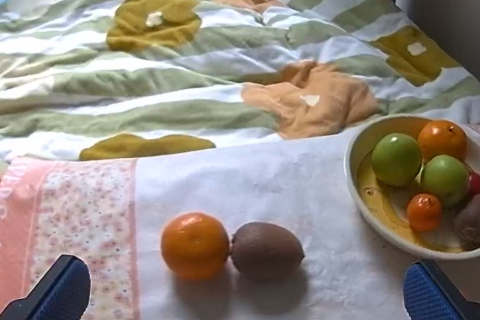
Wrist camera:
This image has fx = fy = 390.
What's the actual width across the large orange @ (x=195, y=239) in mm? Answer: about 55 millimeters
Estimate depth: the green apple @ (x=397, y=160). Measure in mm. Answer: about 362 millimeters
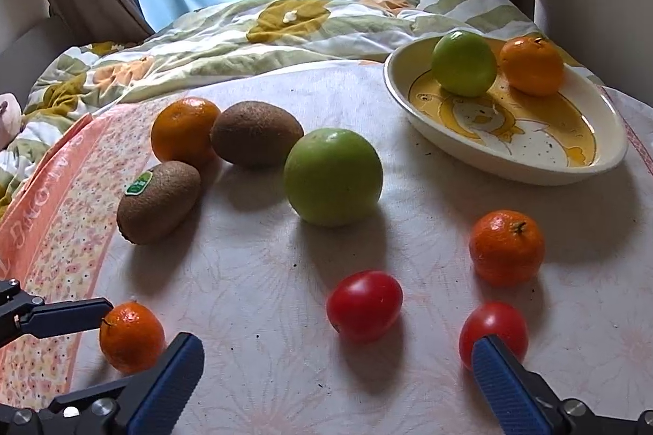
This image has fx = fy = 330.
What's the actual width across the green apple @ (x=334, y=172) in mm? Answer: about 50 millimeters
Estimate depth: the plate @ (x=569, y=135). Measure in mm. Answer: about 200 millimeters
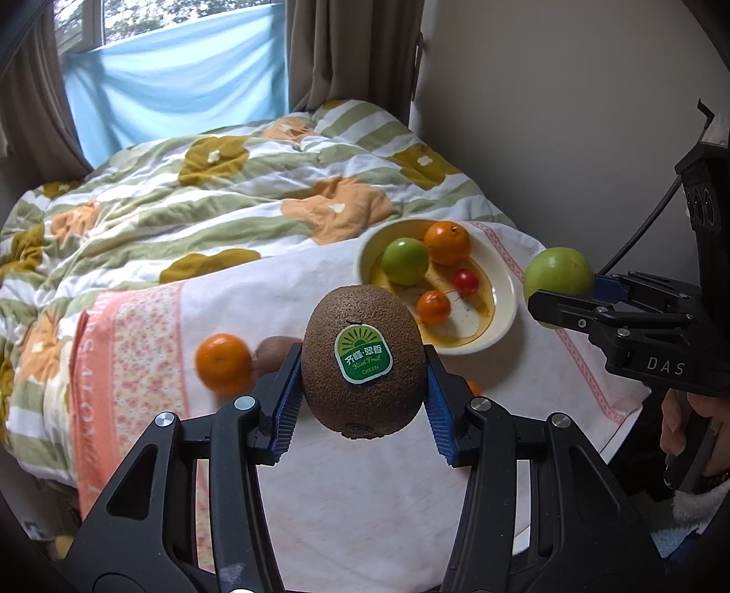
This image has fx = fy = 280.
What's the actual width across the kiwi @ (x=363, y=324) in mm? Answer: about 45 millimeters
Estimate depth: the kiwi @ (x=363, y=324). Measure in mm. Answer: about 95 millimeters
